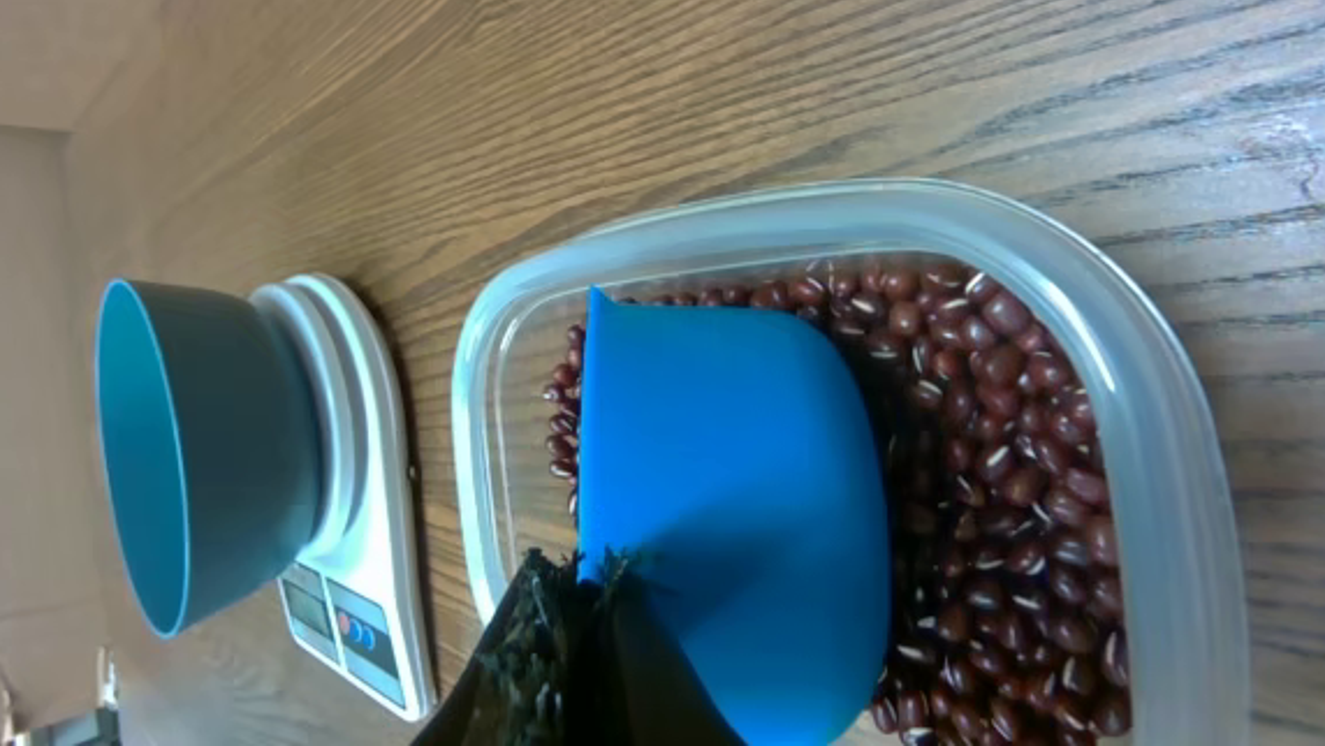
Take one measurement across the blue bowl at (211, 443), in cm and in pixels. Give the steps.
True size ~ 13.9 cm
Edges: (187, 289), (234, 600)
Size in pixels = sqrt((234 - 187)**2 + (600 - 289)**2) = 315 px
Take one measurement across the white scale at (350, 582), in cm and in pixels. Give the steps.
True size ~ 21.9 cm
Edges: (315, 273), (363, 690)
Size in pixels = sqrt((363 - 315)**2 + (690 - 273)**2) = 420 px
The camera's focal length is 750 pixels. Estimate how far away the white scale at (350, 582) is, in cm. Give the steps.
Distance from the camera = focal length * true size / size in pixels = 750 * 21.9 / 420 = 39.1 cm
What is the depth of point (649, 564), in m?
0.105
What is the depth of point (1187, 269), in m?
0.143
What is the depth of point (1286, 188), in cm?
13.3
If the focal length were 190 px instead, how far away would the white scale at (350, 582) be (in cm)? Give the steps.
Distance from the camera = focal length * true size / size in pixels = 190 * 21.9 / 420 = 9.9 cm
